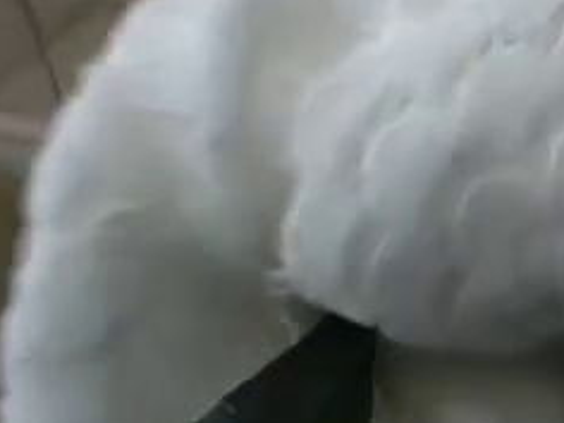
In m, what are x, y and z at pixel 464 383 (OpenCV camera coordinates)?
(0.022, 0.021, 0.091)

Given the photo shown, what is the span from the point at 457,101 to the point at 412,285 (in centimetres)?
1.9

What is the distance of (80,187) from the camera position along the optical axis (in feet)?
0.284

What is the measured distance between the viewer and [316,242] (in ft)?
0.261

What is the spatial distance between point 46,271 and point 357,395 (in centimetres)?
3.6

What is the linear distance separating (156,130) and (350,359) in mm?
32

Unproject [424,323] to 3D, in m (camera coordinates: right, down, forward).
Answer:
(0.015, 0.012, 0.081)

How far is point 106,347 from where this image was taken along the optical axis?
9.0 centimetres

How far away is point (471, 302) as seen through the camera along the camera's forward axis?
0.257 ft

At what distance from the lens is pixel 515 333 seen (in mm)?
82

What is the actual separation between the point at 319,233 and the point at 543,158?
0.024 m

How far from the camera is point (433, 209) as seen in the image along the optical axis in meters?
0.074

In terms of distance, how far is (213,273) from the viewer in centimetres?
9.0

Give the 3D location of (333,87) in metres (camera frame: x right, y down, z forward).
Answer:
(0.006, -0.013, 0.080)

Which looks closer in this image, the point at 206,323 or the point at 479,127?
the point at 479,127

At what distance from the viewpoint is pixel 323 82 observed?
0.267ft

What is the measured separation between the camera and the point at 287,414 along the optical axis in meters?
0.072

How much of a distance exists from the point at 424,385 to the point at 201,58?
0.046m
